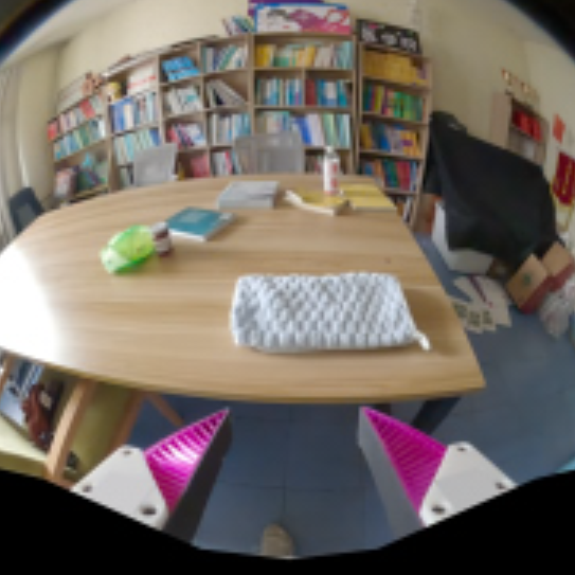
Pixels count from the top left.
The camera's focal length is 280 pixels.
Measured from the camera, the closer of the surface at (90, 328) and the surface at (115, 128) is the surface at (90, 328).
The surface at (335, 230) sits 84 cm from the camera.
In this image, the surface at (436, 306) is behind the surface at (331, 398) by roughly 15 cm.
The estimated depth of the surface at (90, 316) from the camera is 57 cm.
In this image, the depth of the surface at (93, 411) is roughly 63 cm.
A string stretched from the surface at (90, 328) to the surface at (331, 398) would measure 56 cm.
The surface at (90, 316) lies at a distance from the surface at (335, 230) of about 74 cm.
